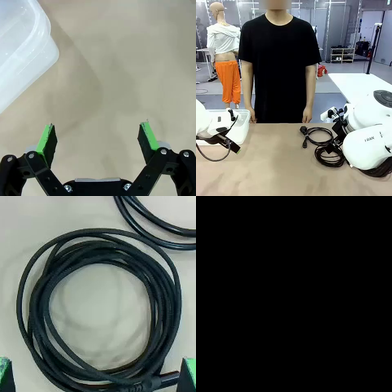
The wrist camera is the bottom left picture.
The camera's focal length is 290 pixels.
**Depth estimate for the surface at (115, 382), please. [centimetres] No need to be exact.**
23

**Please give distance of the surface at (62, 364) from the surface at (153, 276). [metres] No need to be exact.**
0.11

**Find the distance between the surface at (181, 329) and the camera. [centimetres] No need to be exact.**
27

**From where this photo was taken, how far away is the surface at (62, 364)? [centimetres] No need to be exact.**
23

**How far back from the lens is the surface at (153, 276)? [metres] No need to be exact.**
0.26

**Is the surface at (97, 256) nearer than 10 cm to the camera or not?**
no

